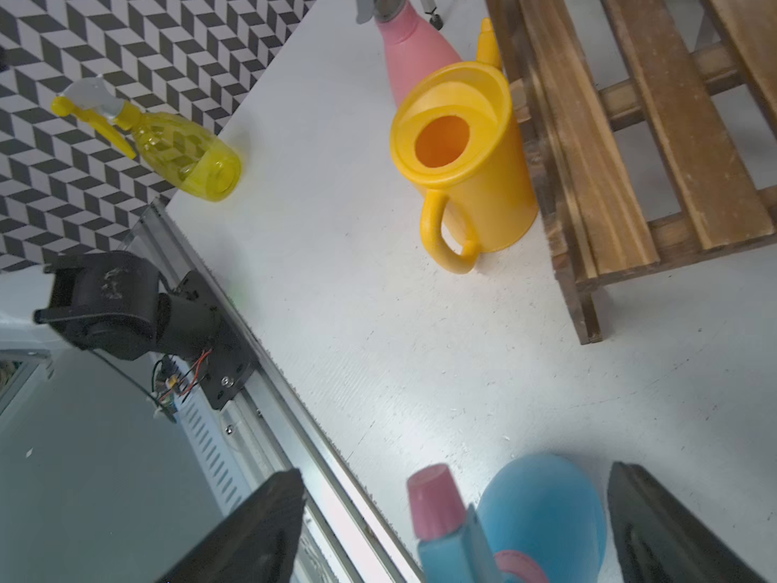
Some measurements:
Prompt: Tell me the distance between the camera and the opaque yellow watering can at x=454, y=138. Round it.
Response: The camera is 26 centimeters from the opaque yellow watering can at x=454, y=138.

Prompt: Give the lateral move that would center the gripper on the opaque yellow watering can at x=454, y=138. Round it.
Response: 2 centimeters right, more or less.

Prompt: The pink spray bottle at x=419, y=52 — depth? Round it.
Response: The pink spray bottle at x=419, y=52 sits about 28 centimeters away.

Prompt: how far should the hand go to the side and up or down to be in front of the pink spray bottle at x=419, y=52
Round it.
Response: I'd say 1 centimeter left and 11 centimeters up.

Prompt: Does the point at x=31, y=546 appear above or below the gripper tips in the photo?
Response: In the photo, the point at x=31, y=546 is below the gripper tips.

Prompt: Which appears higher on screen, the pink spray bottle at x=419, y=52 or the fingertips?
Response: In the camera image, the pink spray bottle at x=419, y=52 appears higher than the fingertips.

